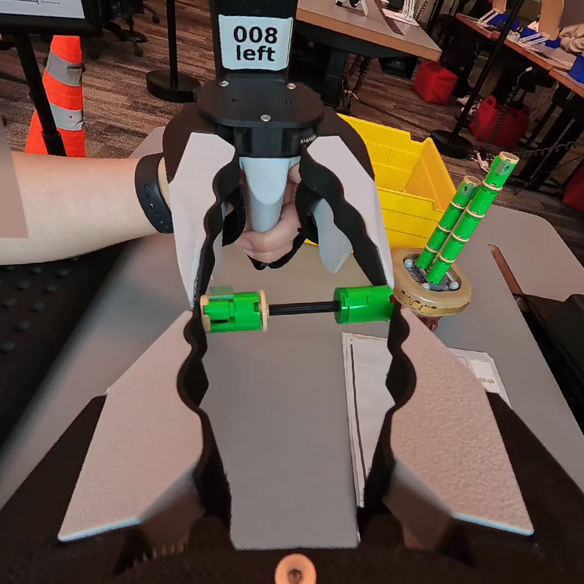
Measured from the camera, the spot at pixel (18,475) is 22.3 centimeters away.
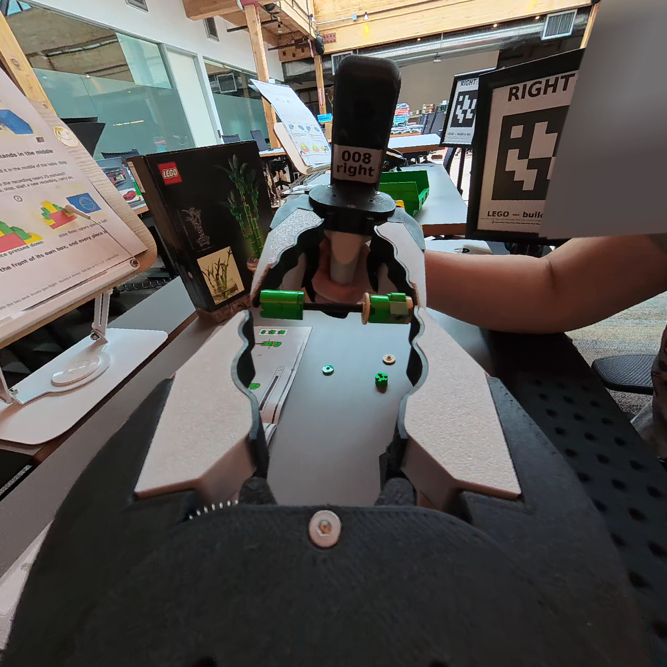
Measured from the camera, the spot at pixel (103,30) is 389.5 centimeters away.
